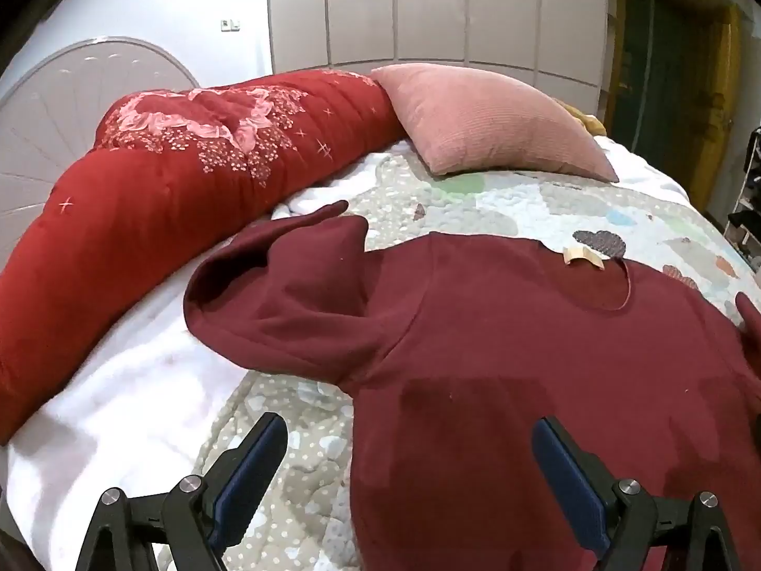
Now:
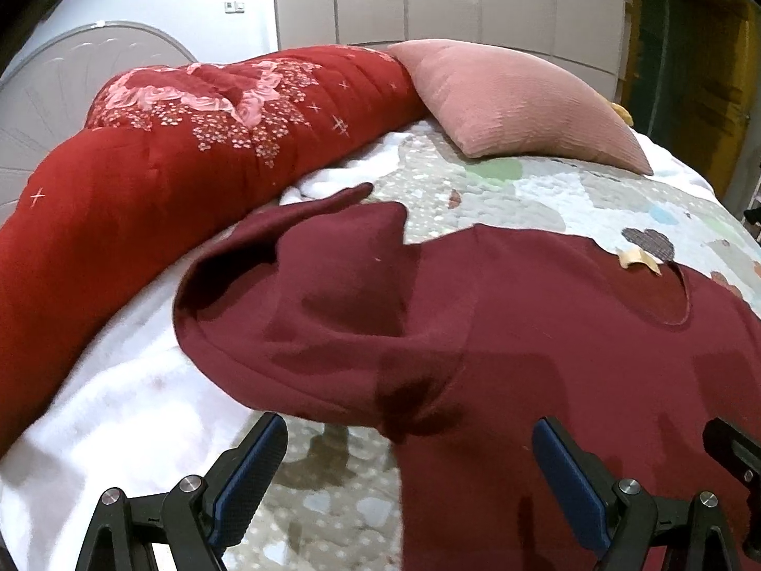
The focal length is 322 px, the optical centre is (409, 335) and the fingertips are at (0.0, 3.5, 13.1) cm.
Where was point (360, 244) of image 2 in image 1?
[329, 248]
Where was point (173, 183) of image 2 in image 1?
[182, 199]
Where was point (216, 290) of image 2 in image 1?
[219, 288]
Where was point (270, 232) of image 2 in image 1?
[262, 242]
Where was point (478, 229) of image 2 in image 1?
[432, 236]
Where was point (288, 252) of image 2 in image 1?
[276, 256]
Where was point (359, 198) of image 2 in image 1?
[336, 213]
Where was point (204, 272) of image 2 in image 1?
[208, 273]
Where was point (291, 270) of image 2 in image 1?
[278, 268]
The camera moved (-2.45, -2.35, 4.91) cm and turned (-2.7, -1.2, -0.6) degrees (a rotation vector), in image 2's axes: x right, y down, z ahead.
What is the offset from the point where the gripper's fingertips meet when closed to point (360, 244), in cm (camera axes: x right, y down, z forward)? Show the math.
Same point in image 1: (329, 248)
Lens distortion: too large to triangulate
Depth ≈ 16.5 cm
Right of the camera ≈ -2.6 cm
Down from the camera ≈ -4.8 cm
Offset = (right, down, depth) − fingertips = (-2.6, -4.8, 16.5) − (0.0, 3.5, 13.1) = (-2.6, -8.3, 3.4) cm
Is that point where the fingertips would close? no
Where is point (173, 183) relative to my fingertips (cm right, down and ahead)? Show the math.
Same point in image 1: (182, 199)
Lens distortion: large, but it has little effect on this depth
With the camera's turn undone = (182, 199) rotated by (2.7, 1.2, 0.6) degrees = (189, 181)
Disparity in x = 189 − 173 = 16 px
Pixels from centre = 189 − 409 = -220 px
Depth = (focal length × move right − pixels from centre × move ahead) / disparity = (322 × (-2.45) − (-220) × 4.91) / 16 = (-788.9 − (-1080.2)) / 16 = 291.3 / 16 = 18.2 cm
Right of the camera ≈ -18.7 cm
Down from the camera ≈ -12.0 cm
Offset = (right, down, depth) − fingertips = (-18.7, -12.0, 18.2) − (0.0, 3.5, 13.1) = (-18.7, -15.5, 5.1) cm
Is that point where the fingertips would close? no
